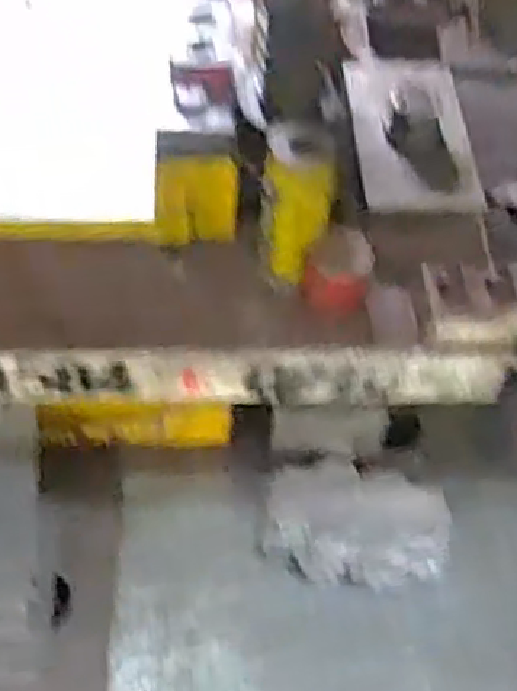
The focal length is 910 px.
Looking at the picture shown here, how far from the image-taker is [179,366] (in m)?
0.572

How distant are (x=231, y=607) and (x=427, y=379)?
0.653 feet

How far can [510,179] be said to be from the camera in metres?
0.856

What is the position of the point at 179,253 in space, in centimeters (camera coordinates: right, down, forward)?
(-5.3, -6.1, 61.9)

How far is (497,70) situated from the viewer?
0.906 m

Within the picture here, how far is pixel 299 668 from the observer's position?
1.889 ft

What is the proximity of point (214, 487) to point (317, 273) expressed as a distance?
0.597ft

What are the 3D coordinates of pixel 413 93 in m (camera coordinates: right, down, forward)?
(0.108, -0.175, 0.659)

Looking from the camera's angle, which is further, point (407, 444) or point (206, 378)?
point (407, 444)

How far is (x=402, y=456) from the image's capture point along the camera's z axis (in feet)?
2.190

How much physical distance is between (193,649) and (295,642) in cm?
6.7

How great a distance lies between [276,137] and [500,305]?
0.167 metres

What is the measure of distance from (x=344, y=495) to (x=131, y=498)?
0.152 metres

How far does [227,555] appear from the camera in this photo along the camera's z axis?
621mm

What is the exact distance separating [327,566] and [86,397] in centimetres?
19.5

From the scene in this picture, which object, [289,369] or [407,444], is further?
[407,444]

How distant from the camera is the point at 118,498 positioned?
2.112ft

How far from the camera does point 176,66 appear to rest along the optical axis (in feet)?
1.950

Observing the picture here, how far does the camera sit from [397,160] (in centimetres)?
64.9

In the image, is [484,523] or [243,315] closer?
[243,315]

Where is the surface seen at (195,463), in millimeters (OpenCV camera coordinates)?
(-46, 87, 665)
